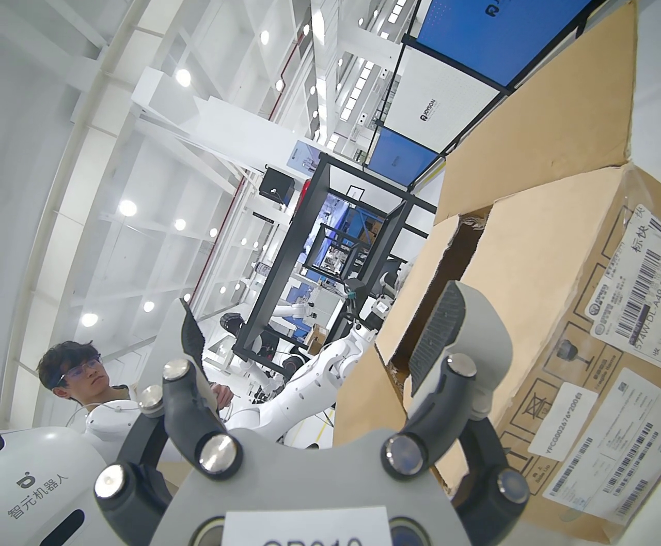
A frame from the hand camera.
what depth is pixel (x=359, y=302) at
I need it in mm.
It's roughly 538mm from the lens.
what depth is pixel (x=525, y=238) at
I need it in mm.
It's roughly 192mm from the lens.
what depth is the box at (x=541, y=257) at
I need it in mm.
It's roughly 170mm from the lens.
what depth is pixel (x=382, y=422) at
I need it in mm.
It's roughly 273mm from the lens.
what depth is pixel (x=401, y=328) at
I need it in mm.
It's roughly 352mm from the lens.
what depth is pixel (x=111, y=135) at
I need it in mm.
It's roughly 2827mm from the lens.
